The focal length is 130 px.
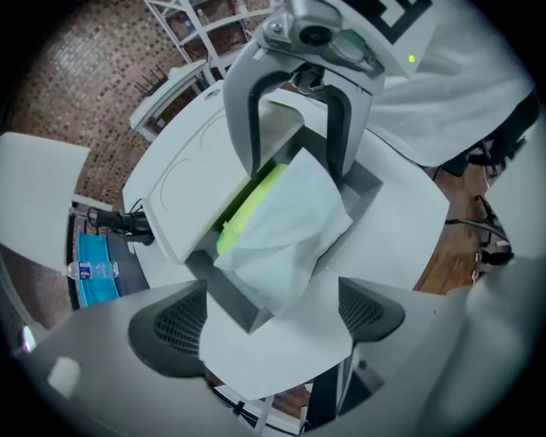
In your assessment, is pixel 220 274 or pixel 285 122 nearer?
pixel 285 122

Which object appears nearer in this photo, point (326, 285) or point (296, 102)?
point (326, 285)

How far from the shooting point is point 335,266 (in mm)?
171

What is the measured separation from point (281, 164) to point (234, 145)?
0.201 ft

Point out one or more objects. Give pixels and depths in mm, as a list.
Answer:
- gray container (228, 299): 147 mm

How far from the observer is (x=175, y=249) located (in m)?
0.138

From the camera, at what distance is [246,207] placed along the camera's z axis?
13.8cm

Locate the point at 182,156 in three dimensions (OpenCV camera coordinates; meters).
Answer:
(-0.138, -0.095, 0.162)

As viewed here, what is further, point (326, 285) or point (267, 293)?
point (326, 285)

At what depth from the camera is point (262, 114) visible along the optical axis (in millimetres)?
148

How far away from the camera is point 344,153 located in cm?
10.9

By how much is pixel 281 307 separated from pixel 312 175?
125mm

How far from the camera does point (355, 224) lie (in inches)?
4.91

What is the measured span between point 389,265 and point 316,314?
0.135 m

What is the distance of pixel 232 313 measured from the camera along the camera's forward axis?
0.431 ft

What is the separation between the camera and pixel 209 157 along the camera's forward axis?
150mm

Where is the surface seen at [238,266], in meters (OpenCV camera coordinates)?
(-0.031, 0.042, 0.107)

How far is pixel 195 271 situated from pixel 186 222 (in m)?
0.064
